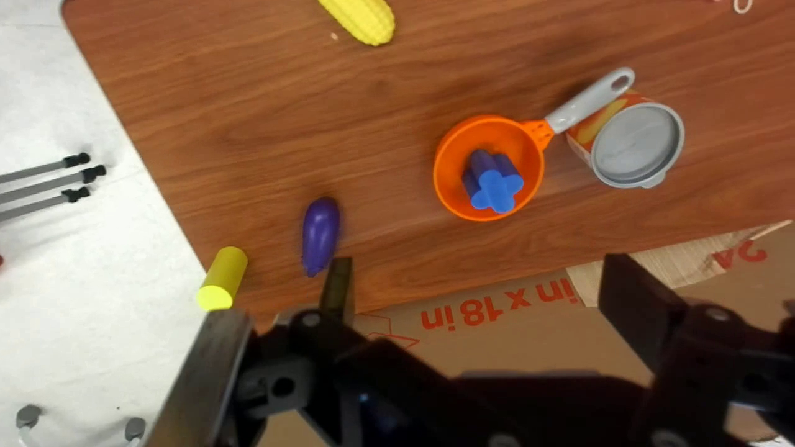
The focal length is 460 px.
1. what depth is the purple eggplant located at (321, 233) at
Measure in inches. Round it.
16 inches
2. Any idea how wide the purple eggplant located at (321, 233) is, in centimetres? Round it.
3 centimetres
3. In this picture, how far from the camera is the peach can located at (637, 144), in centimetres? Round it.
34 centimetres
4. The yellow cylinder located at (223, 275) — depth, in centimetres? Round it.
42 centimetres
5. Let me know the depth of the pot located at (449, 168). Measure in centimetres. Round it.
41 centimetres
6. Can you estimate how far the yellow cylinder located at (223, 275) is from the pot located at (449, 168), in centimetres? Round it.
23 centimetres
